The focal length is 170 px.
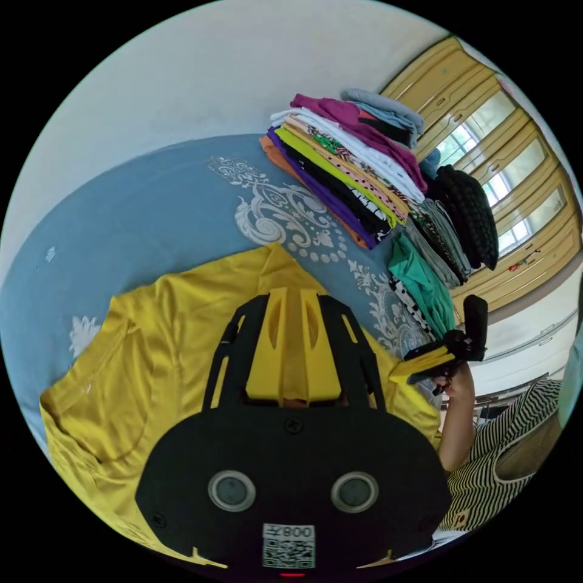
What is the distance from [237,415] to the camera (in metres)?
0.049

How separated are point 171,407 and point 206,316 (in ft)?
0.422

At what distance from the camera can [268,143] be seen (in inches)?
15.72

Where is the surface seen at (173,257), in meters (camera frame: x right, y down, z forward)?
(-0.180, -0.056, 0.217)

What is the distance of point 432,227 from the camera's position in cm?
58.3

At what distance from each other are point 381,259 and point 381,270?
5.0 centimetres

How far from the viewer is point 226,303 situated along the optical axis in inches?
8.97

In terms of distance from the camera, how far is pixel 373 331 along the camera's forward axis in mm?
345

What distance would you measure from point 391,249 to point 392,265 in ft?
0.414

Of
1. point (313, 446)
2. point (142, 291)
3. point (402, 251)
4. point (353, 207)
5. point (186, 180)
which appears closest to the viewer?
point (313, 446)

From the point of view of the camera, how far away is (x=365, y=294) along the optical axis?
14.90 inches

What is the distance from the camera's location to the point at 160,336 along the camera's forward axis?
17.1 centimetres

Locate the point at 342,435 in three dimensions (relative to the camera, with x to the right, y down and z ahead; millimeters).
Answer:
(16, 45, 43)

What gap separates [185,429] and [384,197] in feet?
1.555

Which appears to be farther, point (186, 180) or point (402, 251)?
point (402, 251)

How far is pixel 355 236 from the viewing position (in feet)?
1.423

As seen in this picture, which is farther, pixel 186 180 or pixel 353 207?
pixel 353 207

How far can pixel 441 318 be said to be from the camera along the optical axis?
1.440ft

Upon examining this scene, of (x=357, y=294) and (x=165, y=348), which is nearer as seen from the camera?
(x=165, y=348)

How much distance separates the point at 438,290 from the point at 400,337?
1.084 feet

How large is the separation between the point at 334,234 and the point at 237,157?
1.145 feet

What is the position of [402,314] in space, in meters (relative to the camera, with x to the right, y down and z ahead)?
(0.309, 0.056, 0.425)

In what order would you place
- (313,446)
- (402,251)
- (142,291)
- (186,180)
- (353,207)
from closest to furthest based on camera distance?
1. (313,446)
2. (142,291)
3. (186,180)
4. (353,207)
5. (402,251)
